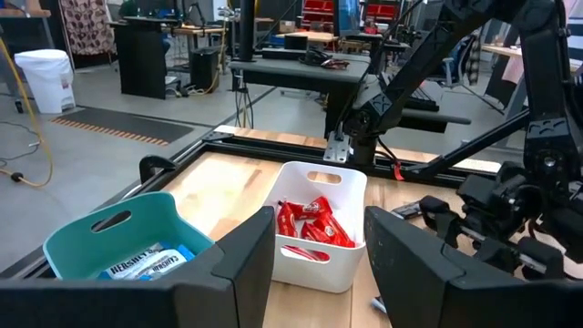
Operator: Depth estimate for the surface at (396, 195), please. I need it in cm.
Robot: 58.1 centimeters
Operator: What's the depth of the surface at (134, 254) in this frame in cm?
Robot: 38.7 centimeters
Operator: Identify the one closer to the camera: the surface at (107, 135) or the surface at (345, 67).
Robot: the surface at (345, 67)
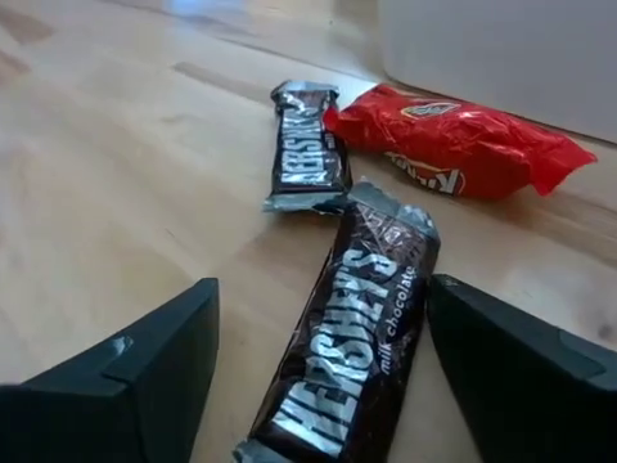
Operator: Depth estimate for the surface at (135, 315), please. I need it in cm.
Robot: 11.0 centimeters
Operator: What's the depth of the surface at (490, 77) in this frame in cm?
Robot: 16.4 centimeters
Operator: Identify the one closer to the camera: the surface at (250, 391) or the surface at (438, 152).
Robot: the surface at (250, 391)
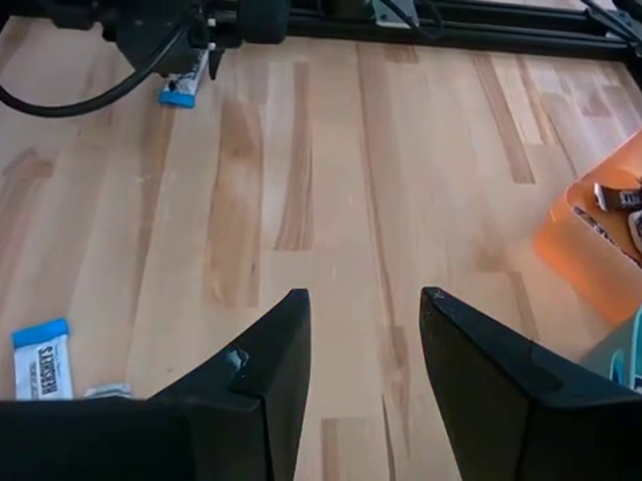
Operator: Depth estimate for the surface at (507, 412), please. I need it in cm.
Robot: 6.5 centimeters
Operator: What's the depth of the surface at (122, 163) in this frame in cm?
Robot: 38.1 centimeters
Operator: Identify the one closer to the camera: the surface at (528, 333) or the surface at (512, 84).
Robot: the surface at (528, 333)
